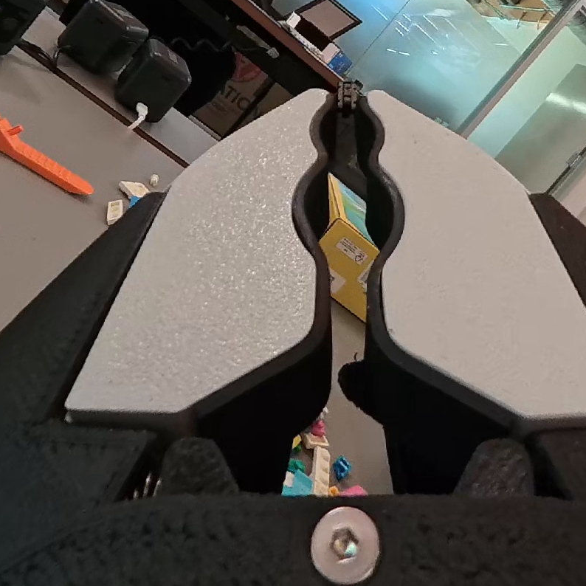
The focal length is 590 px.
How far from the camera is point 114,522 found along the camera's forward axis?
0.060m

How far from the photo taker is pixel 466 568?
0.055 m

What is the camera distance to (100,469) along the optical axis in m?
0.068

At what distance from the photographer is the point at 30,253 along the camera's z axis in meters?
0.290

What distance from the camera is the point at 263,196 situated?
0.310 feet

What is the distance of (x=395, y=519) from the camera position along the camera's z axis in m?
0.058

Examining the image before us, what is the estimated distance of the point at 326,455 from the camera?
32.0 cm

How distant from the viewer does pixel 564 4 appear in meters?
3.754
